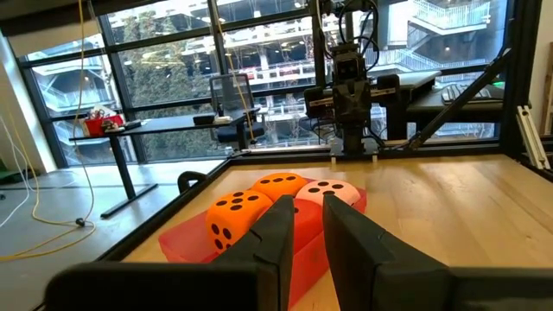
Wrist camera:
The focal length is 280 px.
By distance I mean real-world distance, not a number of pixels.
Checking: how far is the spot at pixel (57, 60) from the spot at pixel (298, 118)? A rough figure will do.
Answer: ~3.4 m
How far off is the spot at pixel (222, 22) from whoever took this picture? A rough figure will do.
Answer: ~3.1 m
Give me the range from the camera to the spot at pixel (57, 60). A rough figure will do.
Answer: ~3.7 m
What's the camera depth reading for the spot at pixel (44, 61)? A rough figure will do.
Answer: ~3.8 m
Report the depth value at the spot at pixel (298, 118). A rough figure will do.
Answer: ~3.2 m
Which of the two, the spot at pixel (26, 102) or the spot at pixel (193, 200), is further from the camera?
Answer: the spot at pixel (26, 102)
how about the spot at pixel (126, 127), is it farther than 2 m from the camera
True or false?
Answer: true
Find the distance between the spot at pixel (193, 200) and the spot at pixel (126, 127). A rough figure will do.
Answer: ~2.4 m
